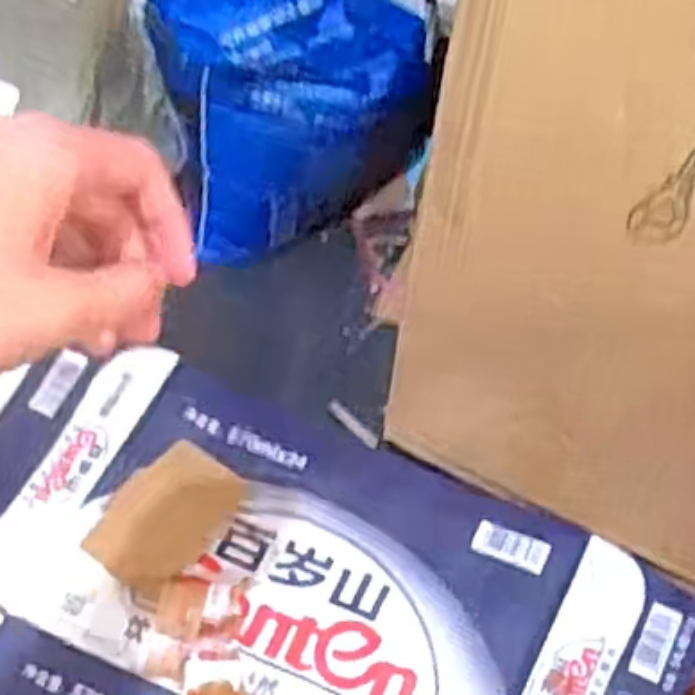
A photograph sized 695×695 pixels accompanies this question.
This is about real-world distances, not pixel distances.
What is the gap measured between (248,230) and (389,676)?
0.48 m

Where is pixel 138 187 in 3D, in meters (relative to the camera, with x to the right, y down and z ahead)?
(-0.070, -0.053, 0.398)

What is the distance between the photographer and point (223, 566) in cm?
85.7

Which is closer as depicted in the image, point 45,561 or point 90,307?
point 90,307

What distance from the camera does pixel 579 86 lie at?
26.91 inches

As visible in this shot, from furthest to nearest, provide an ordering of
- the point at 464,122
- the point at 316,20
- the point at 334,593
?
1. the point at 316,20
2. the point at 334,593
3. the point at 464,122

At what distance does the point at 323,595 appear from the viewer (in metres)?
0.84

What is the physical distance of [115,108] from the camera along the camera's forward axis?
1107mm

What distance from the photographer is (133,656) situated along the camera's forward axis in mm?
817

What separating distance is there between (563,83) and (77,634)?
1.701 ft

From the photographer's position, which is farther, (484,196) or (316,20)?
(316,20)

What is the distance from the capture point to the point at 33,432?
3.060 feet

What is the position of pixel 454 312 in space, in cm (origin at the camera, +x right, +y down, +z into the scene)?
(8.0, -2.4, 82.6)

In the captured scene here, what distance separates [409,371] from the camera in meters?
0.87

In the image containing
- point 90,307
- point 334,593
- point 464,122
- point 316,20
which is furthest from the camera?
point 316,20

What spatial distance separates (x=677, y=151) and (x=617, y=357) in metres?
0.17

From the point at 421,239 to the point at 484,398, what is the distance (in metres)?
0.14

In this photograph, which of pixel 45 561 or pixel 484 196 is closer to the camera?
pixel 484 196

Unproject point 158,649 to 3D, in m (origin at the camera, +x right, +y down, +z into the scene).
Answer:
(-0.141, 0.226, 0.817)

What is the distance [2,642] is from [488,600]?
370mm

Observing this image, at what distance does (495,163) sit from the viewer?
0.74m

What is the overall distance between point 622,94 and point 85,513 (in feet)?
1.68

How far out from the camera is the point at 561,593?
82.2cm
